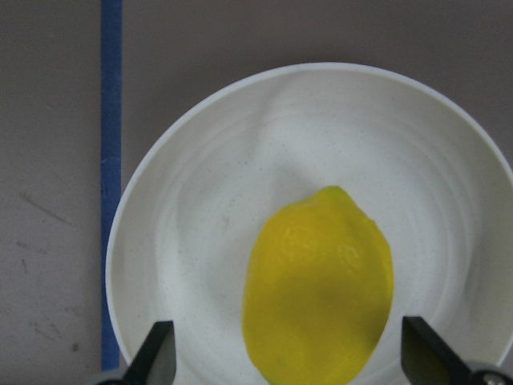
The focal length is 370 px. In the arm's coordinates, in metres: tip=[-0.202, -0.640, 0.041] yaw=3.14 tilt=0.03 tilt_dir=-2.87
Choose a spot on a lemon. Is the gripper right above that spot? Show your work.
Lemon: at (319, 288)
Where the gripper would land: (285, 326)
Error right in the picture ~ 0.011 m
Error up in the picture ~ 0.024 m
Picture right, in the arm's axes = (cos(yaw), sin(yaw)) = (cos(3.14), sin(3.14)) = (-1.000, 0.002)
Picture up, in the arm's axes = (-sin(yaw), cos(yaw)) = (-0.002, -1.000)
Move = error right * picture right + error up * picture up = 0.011 * (-1.000, 0.002) + 0.024 * (-0.002, -1.000) = (-0.011, -0.024) m
Target = tip + move = (-0.202, -0.640) + (-0.011, -0.024) = (-0.213, -0.664) m
Length of the move = sqrt((-0.011)**2 + (-0.024)**2) = 0.026 m
Lined up (within 0.02 m)? 0.026 >= 0.02, so no
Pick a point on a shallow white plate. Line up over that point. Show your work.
Shallow white plate: at (200, 200)
Where the gripper would land: (285, 326)
Error right in the picture ~ -0.038 m
Error up in the picture ~ 0.051 m
Picture right, in the arm's axes = (cos(yaw), sin(yaw)) = (cos(3.14), sin(3.14)) = (-1.000, 0.002)
Picture up, in the arm's axes = (-sin(yaw), cos(yaw)) = (-0.002, -1.000)
Move = error right * picture right + error up * picture up = -0.038 * (-1.000, 0.002) + 0.051 * (-0.002, -1.000) = (0.038, -0.051) m
Target = tip + move = (-0.202, -0.640) + (0.038, -0.051) = (-0.164, -0.691) m
Length of the move = sqrt(0.038**2 + (-0.051)**2) = 0.064 m
Lined up before moving (within 0.02 m)? 0.064 >= 0.02, so no
